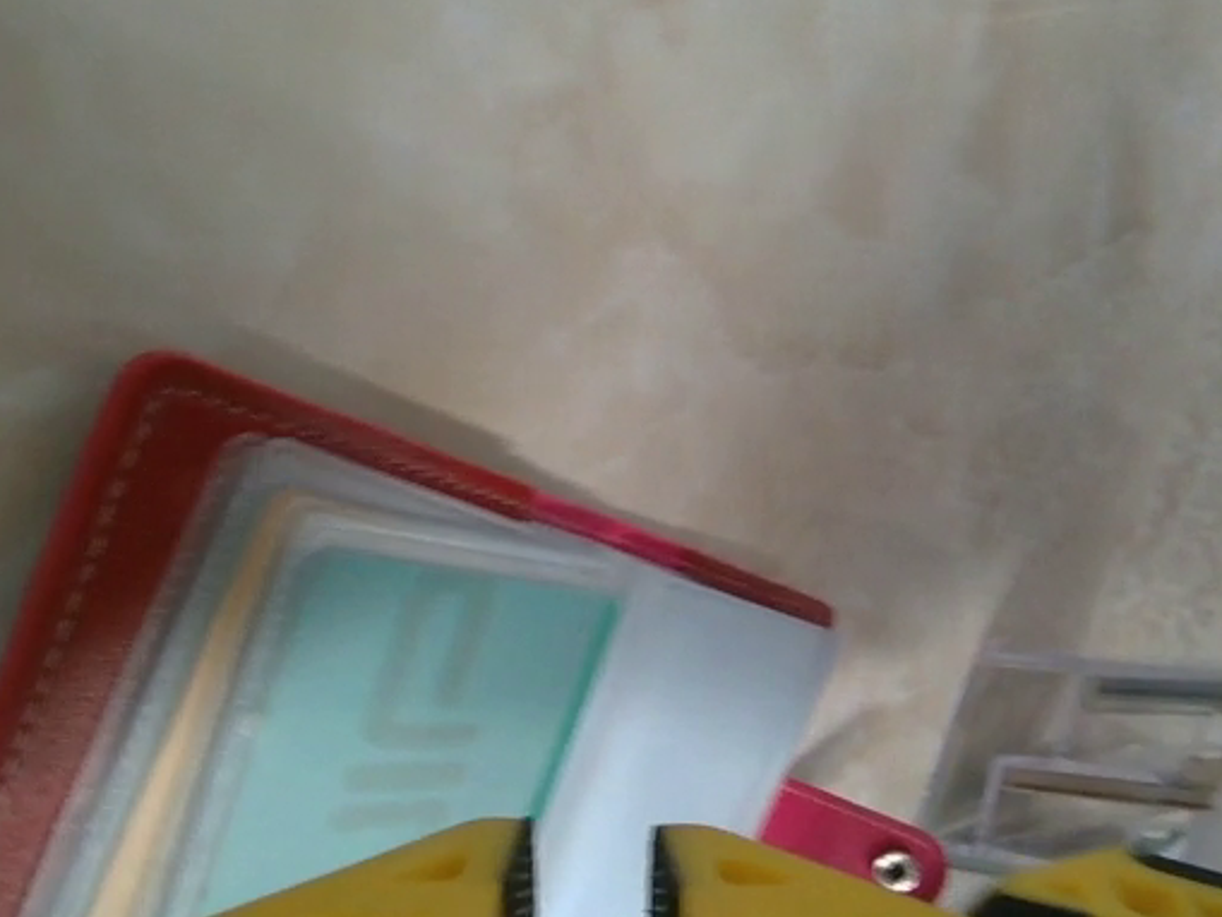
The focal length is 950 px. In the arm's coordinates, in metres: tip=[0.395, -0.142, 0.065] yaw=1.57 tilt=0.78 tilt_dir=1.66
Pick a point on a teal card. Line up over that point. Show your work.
Teal card: pixel (426, 704)
Spot straight below the gripper: (376, 705)
Offset right in the image ≈ 0.008 m
Offset up in the image ≈ -0.003 m
Image right, in the arm's axes = (cos(yaw), sin(yaw)) = (cos(1.57), sin(1.57)) = (0.001, 1.000)
Image up, in the arm's axes = (-sin(yaw), cos(yaw)) = (-1.000, 0.001)
Move = offset right × image right + offset up × image up = 0.008 × (0.001, 1.000) + (-0.003) × (-1.000, 0.001) = (0.003, 0.008) m
Target = tip + move = (0.395, -0.142) + (0.003, 0.008) = (0.398, -0.134) m
Distance to move = √(0.003² + 0.008²) = 0.009 m
Lined up already (within 0.02 m)? 0.009 < 0.02, so yes
